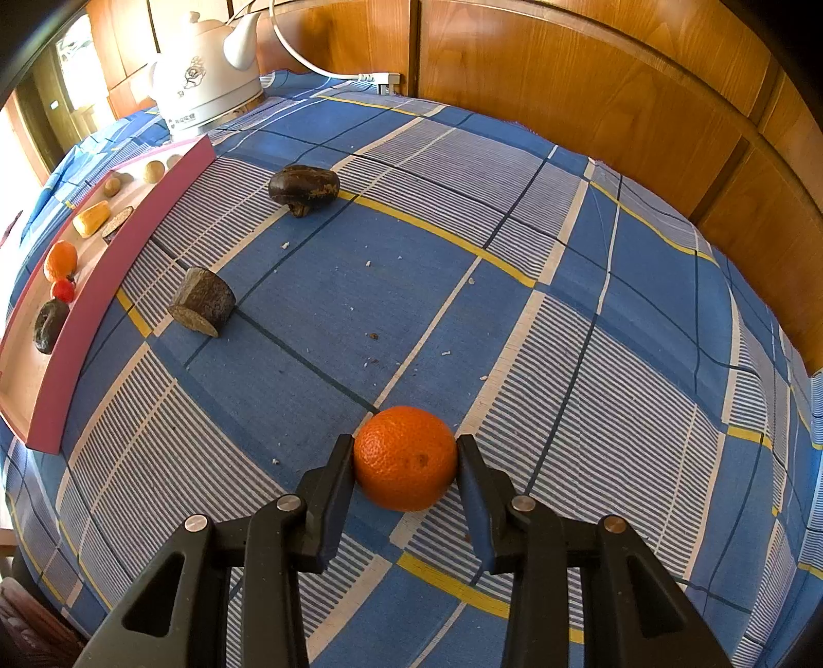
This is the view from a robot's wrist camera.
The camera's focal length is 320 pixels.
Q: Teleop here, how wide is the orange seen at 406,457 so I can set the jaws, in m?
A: 0.036
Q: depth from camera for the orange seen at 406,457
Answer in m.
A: 0.100
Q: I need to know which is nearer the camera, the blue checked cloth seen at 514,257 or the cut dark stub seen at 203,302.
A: cut dark stub
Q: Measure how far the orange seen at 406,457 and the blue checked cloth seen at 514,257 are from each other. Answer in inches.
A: 5.5
